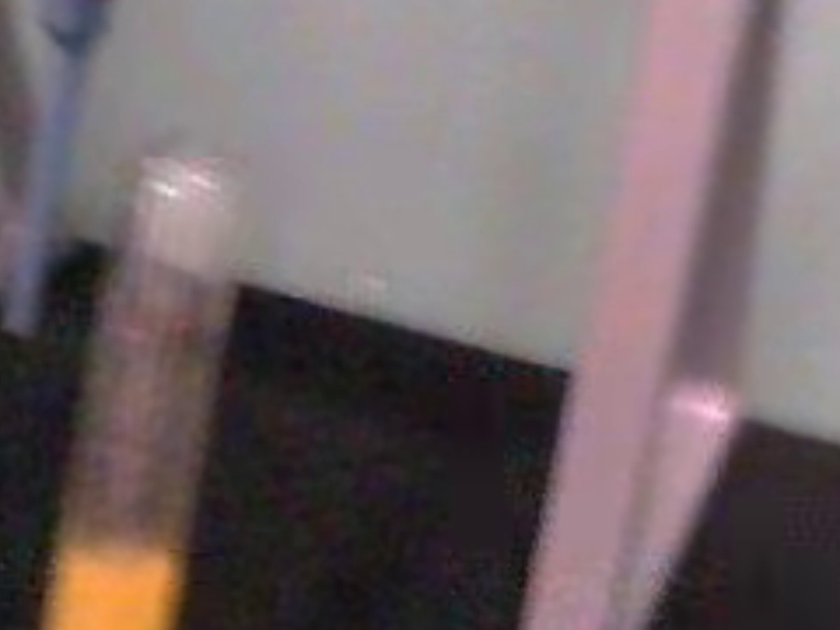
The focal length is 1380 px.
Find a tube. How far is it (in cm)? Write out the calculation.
Position in the image: (124, 519)
Opposite edges: (69, 478), (193, 500)
Apparent size = sqrt((193 - 69)^2 + (500 - 478)^2) = 126 px
True size: about 1.9 cm
Depth = focal length * true size / apparent size = 1380 * 1.9 / 126 = 20.8 cm
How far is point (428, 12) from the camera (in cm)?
48.8
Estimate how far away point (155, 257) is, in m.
0.20
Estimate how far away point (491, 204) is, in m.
0.51
